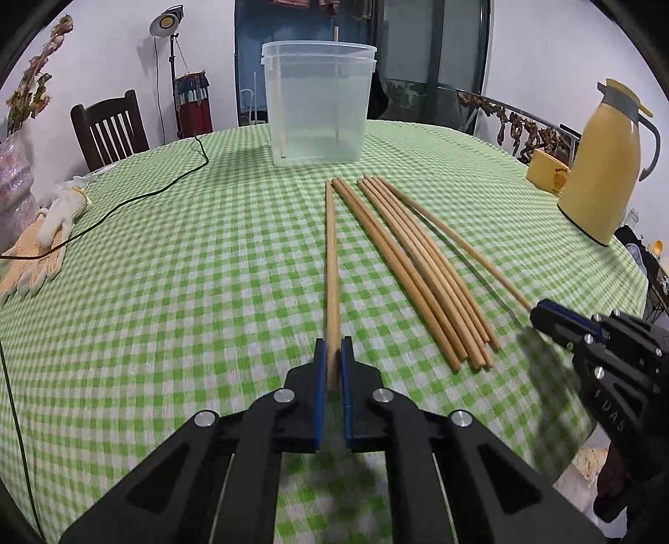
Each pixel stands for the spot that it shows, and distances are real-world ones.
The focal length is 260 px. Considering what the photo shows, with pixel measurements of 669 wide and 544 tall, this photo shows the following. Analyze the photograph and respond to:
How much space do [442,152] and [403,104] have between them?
2.077 m

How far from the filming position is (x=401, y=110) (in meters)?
1.953

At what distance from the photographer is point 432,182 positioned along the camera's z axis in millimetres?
304

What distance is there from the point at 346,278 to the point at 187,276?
0.118 meters

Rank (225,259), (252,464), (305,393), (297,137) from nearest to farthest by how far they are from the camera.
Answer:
(252,464)
(305,393)
(225,259)
(297,137)

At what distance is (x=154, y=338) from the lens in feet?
0.431

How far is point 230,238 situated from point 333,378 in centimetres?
14.6

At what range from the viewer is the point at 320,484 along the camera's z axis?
0.281 feet

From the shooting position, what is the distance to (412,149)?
42.8 centimetres

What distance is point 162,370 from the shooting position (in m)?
0.117

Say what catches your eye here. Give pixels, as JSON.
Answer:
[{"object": "clear plastic tub", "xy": [318, 104]}, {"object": "yellow thermos", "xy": [602, 167]}]

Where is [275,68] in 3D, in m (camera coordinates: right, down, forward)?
(-0.066, -0.255, 0.222)

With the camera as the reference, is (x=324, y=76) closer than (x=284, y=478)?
No

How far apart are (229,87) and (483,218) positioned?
1926 millimetres

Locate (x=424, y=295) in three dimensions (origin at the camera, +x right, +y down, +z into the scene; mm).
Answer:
(62, 9, 161)

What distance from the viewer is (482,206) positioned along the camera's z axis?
0.274 m

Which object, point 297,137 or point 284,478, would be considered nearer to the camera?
point 284,478

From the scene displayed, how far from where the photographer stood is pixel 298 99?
0.849 ft
